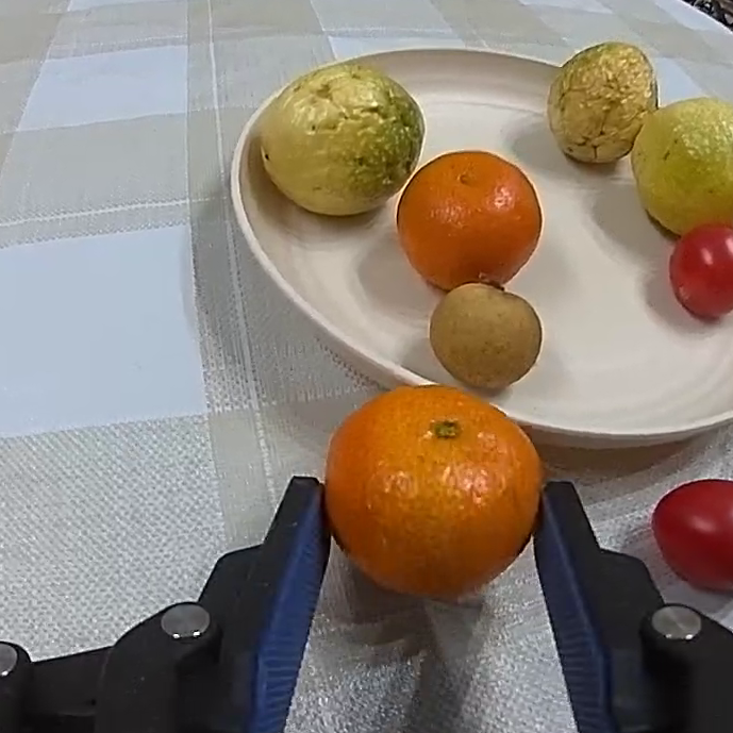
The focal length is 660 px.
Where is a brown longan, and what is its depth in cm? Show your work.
Location: (484, 336)
Edges: (431, 314), (537, 360)
Size in the image = sqrt((537 - 431)^2 + (360 - 314)^2) = 116 px
Actual size: about 2.8 cm
Depth = focal length * actual size / size in the image = 660 * 2.8 / 116 = 15.9 cm
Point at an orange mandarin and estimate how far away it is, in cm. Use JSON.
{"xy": [434, 490], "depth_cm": 10.5}
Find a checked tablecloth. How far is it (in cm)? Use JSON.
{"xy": [21, 320], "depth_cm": 16.3}
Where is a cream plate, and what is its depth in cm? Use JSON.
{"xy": [660, 395], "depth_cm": 18.2}
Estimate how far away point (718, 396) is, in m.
0.18
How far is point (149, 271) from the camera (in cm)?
18.4
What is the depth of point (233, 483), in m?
0.14
